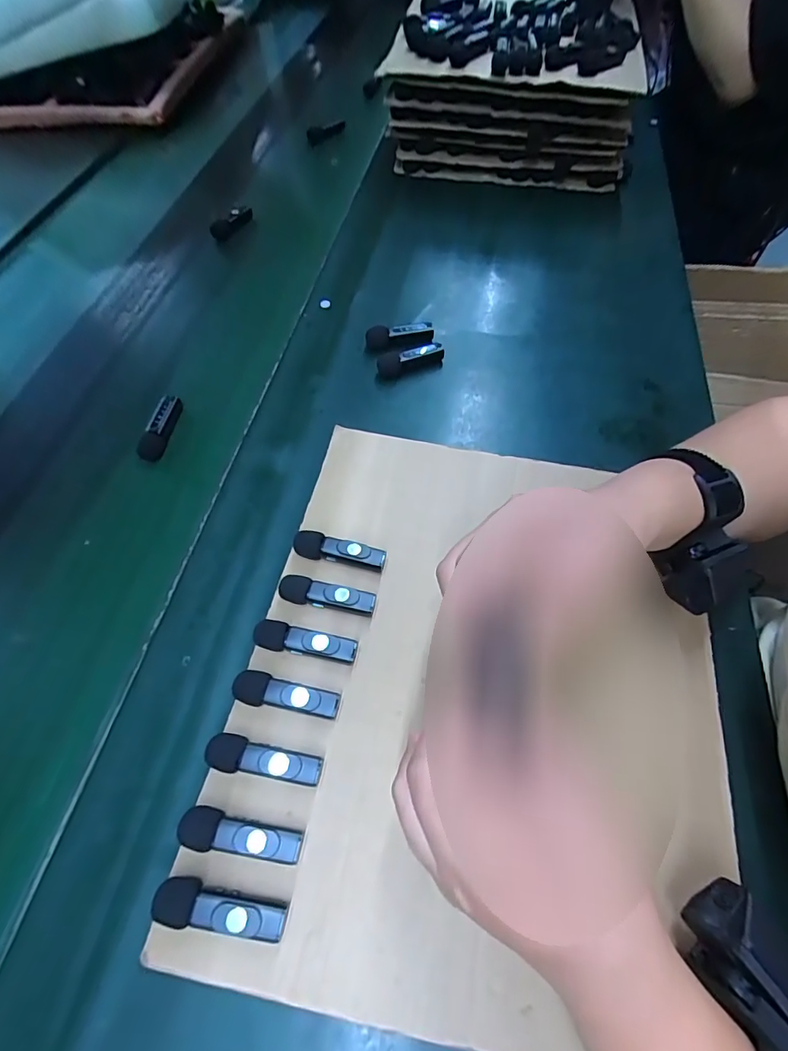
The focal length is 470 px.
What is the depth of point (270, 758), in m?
0.26
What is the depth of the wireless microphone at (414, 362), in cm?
44.1
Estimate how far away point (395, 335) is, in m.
0.44
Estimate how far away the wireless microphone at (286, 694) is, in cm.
28.6
